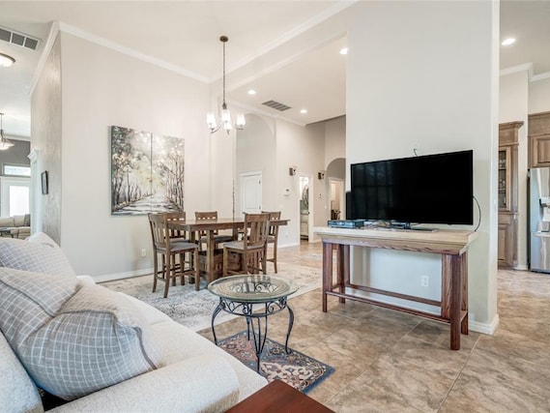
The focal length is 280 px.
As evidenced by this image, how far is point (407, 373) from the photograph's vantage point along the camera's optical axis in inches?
72.6

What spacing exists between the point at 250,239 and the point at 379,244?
1672mm

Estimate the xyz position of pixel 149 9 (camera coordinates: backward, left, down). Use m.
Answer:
(-3.38, 1.54, -2.40)

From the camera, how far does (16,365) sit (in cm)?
62

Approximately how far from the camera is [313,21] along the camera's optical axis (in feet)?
12.2

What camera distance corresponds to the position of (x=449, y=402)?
1.59m

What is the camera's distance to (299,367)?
1.86 meters

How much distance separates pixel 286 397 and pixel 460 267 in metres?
1.94

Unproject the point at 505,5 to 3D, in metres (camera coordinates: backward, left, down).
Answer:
(-3.43, -2.67, -2.34)

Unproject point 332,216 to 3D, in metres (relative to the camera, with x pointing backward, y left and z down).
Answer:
(-9.68, -1.94, 0.32)

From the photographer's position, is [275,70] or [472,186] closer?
[472,186]

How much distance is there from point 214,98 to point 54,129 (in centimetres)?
263

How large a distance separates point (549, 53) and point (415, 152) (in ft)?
11.8

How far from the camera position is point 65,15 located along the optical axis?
11.3 feet

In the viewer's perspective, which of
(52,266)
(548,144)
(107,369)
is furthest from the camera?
(548,144)

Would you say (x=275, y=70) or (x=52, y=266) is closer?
(x=52, y=266)

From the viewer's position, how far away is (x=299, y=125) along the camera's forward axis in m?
7.58

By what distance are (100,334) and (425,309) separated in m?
2.88

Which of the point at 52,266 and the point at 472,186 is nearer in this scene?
the point at 52,266

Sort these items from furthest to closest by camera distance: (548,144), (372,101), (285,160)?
(285,160)
(548,144)
(372,101)

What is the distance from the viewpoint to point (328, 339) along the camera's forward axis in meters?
2.28

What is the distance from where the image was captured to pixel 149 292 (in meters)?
3.43

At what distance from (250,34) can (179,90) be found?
5.34 feet
